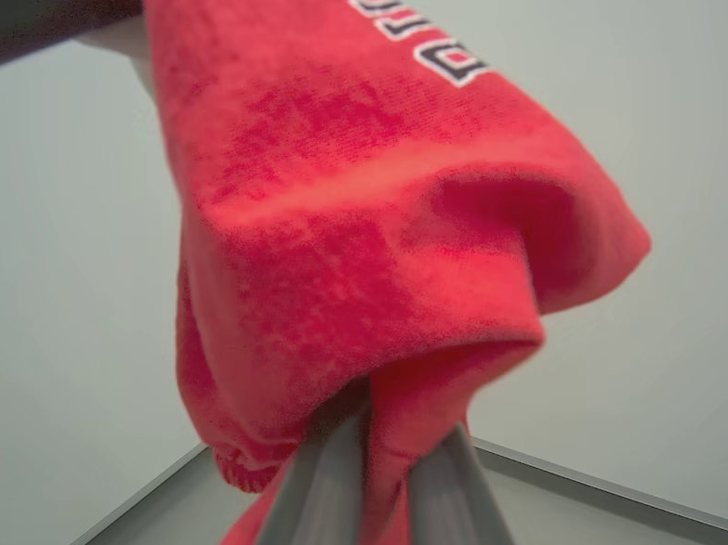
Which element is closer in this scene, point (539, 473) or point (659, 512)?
point (659, 512)

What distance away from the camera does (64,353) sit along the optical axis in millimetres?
546

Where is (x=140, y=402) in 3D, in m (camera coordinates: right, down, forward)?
(-0.317, 0.183, 0.635)

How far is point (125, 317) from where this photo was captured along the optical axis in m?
0.611

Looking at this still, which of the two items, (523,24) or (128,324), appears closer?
(523,24)

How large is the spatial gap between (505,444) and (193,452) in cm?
52.1

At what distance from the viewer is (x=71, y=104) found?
54.0 cm

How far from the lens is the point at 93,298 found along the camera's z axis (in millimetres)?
574

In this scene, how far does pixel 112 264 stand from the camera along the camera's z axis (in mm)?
592

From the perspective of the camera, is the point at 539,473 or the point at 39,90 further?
the point at 539,473

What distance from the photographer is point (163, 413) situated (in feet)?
2.190

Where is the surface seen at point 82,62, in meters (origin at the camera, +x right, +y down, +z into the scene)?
(-0.326, -0.243, 0.554)

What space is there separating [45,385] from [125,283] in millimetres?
157

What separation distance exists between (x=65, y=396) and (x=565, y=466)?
72.6cm

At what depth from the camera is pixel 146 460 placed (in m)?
0.648

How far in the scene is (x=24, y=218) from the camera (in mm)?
503

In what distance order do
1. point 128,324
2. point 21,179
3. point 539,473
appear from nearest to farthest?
point 21,179
point 128,324
point 539,473

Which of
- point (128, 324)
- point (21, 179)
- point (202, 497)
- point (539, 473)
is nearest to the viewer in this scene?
point (21, 179)

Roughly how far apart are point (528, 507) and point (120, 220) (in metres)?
0.762

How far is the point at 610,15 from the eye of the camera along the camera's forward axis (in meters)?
0.500

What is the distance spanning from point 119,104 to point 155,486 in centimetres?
53.6

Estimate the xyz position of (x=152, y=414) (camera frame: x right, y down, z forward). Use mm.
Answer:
(-310, 207, 654)

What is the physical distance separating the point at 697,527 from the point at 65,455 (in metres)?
0.915
